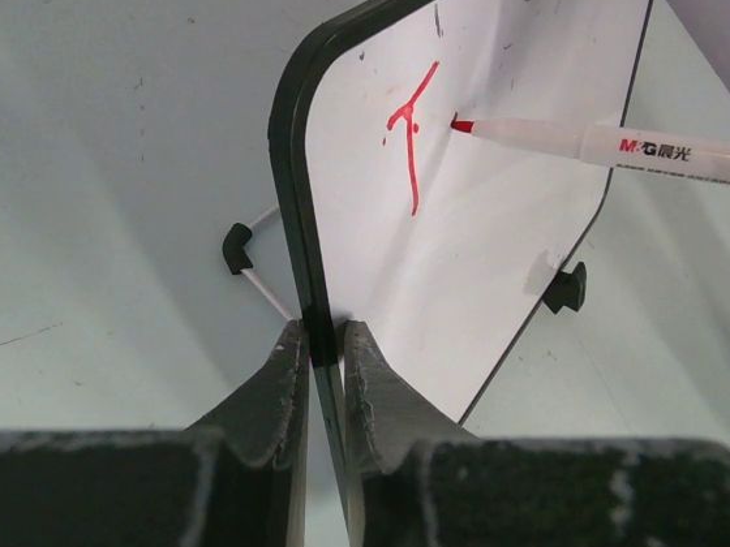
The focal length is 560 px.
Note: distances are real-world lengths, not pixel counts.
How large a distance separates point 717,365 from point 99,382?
0.43 m

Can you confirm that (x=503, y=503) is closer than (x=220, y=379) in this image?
Yes

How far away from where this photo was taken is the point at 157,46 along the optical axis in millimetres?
303

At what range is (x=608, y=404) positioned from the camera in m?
0.36

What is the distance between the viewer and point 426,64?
0.14 meters

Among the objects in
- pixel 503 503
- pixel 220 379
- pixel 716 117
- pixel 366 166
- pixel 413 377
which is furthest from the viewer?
pixel 716 117

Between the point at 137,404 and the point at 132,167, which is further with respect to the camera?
the point at 132,167

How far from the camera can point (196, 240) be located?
272mm

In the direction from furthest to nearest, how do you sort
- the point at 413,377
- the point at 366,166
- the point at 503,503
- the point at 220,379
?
1. the point at 220,379
2. the point at 413,377
3. the point at 366,166
4. the point at 503,503

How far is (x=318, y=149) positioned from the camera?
0.11 meters

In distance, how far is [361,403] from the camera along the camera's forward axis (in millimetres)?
91

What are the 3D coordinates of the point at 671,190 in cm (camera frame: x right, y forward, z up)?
(26.7, 49.8, 7.2)

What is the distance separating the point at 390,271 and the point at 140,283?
0.471ft

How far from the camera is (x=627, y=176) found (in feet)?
1.55

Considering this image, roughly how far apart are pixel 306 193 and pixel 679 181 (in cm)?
49.7

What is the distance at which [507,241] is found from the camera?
0.25 meters

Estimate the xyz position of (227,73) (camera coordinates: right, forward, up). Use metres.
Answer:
(-0.080, 0.318, 0.116)

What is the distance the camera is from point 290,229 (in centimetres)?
11.9

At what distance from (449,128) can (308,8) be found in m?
0.26

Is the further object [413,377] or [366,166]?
[413,377]

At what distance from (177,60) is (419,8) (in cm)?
22.0

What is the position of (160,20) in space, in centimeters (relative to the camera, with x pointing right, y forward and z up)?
(-11.6, 31.0, 14.4)

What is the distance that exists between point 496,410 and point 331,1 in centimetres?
28.9
